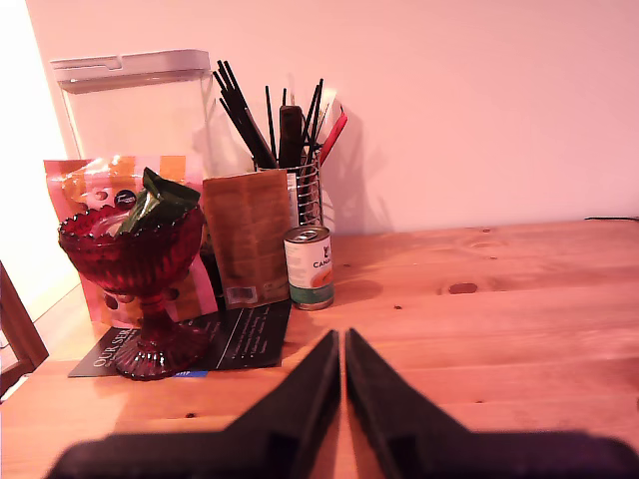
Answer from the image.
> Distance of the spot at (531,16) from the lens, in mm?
That's 611 millimeters.
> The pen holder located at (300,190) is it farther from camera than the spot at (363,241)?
no
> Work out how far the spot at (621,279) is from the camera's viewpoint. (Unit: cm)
Roughly 51.7 centimeters from the viewpoint.
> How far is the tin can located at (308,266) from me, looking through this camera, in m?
Estimated at 0.501 meters.
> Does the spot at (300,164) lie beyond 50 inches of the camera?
no
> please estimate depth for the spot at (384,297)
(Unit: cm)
Roughly 56.2 centimeters from the viewpoint.
